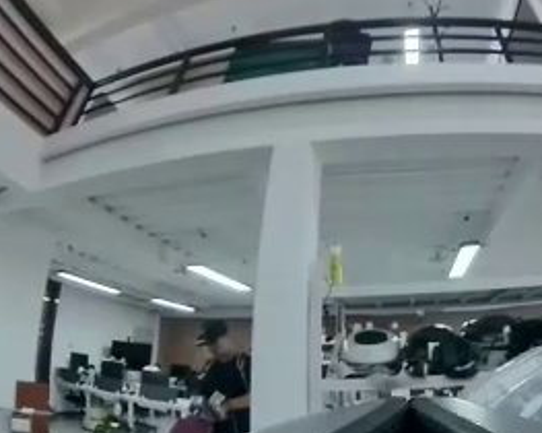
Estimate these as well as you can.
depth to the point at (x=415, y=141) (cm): 151.6
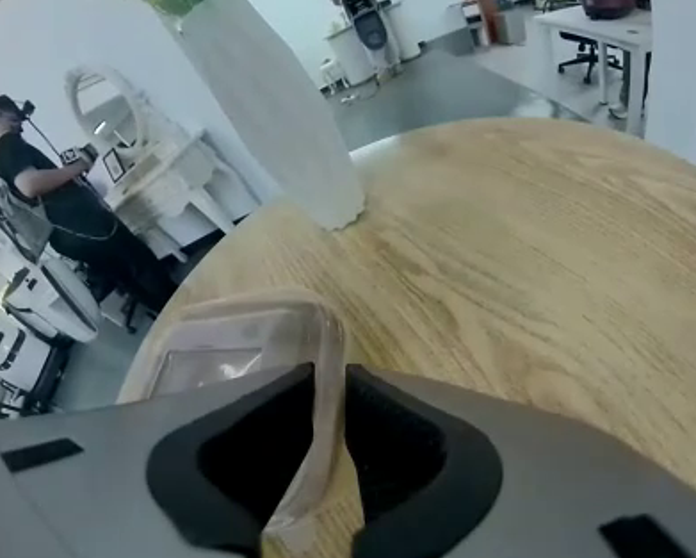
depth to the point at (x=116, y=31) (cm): 75.1
